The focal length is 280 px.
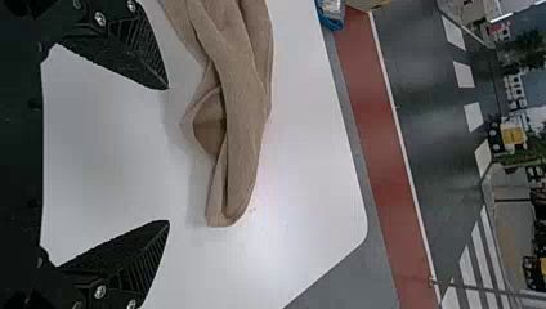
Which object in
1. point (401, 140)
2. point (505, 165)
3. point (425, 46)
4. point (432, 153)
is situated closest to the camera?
point (401, 140)

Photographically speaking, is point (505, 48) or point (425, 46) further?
point (505, 48)

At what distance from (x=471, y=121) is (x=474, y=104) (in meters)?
0.877

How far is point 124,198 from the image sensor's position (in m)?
0.260

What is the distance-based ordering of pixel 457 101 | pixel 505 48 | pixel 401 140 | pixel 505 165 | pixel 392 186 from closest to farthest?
pixel 392 186 → pixel 401 140 → pixel 457 101 → pixel 505 165 → pixel 505 48

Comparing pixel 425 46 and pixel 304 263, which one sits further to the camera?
pixel 425 46

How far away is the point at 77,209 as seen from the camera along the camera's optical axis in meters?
0.234

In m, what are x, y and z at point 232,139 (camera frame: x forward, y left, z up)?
(0.305, 0.049, 0.015)

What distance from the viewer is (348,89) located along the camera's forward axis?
227.9 centimetres

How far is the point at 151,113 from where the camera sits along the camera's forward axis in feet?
0.955

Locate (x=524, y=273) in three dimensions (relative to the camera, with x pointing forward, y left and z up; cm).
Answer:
(663.7, -591.1, -287.4)

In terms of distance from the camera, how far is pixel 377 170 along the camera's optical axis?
7.927 ft

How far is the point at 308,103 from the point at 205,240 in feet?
0.935

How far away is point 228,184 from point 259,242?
97 mm

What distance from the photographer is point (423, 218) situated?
3003mm

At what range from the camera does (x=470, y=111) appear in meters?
6.000

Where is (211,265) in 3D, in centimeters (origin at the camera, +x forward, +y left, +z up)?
(30.8, 7.2, -12.4)

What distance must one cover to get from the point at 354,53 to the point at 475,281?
3.811 meters

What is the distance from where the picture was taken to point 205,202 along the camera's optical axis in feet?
1.038

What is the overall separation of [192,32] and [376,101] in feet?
8.448

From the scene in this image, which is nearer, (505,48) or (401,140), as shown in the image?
(401,140)

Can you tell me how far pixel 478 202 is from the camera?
5.048m

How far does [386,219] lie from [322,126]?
84.97 inches
